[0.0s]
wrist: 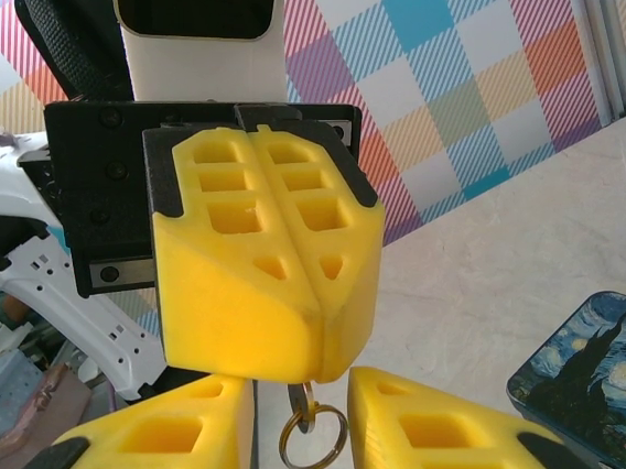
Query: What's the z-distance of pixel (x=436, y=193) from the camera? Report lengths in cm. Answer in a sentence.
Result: It's roughly 78.8 centimeters from the lens.
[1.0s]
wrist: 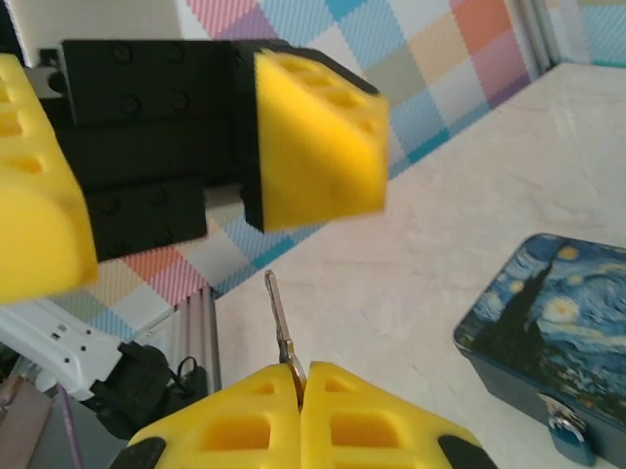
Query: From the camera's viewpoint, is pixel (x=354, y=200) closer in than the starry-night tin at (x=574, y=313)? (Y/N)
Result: Y.
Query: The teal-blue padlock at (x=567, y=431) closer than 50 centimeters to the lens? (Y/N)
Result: Y.
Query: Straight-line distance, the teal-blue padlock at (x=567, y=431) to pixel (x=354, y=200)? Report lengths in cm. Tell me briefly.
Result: Straight line: 28.8 centimeters.
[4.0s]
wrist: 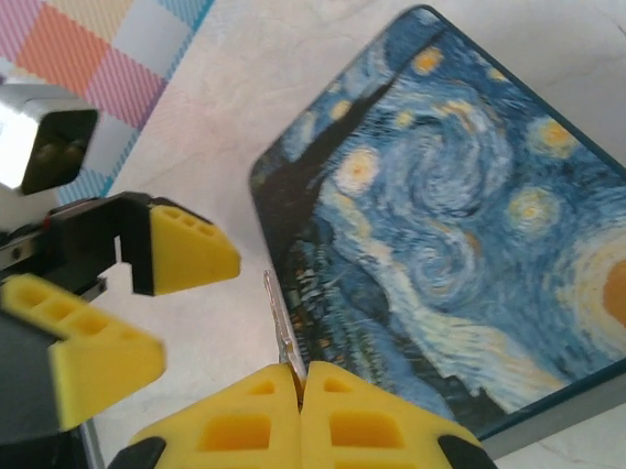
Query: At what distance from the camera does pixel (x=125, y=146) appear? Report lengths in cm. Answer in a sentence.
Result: It's roughly 65.5 centimeters from the lens.
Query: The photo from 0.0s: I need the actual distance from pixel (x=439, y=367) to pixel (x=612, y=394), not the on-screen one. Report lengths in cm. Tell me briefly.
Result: Estimated: 19.6 centimeters.
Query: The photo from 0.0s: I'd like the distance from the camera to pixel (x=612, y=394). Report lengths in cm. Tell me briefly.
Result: 30.4 centimeters or so.
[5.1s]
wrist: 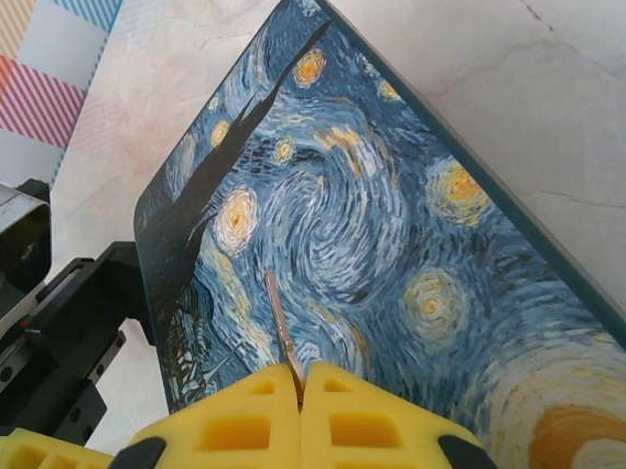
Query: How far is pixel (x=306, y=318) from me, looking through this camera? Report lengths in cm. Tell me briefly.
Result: Depth: 11.3 centimeters.
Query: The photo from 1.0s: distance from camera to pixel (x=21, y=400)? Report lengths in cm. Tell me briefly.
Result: Estimated at 72.3 centimeters.
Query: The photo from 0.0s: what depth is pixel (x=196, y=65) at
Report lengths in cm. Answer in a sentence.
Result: The depth is 13.5 centimeters.
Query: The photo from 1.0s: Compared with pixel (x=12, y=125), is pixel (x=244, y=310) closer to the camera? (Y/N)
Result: N.
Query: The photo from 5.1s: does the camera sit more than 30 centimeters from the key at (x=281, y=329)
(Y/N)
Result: N.
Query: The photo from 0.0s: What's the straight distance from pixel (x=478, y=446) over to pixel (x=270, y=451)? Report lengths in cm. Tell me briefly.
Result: 49.9 centimeters
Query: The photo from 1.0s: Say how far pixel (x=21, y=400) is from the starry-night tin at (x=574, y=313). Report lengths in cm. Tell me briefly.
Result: Just about 83.3 centimeters.
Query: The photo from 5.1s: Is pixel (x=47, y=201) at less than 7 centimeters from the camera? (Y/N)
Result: N.
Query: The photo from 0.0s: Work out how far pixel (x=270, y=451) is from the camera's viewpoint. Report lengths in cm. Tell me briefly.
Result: Around 50.6 centimeters.
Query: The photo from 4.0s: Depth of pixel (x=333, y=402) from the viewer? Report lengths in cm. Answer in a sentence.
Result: That's 7.5 centimeters.
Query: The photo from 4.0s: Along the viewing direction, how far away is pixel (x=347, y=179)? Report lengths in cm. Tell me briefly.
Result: Somewhere near 19.6 centimeters.
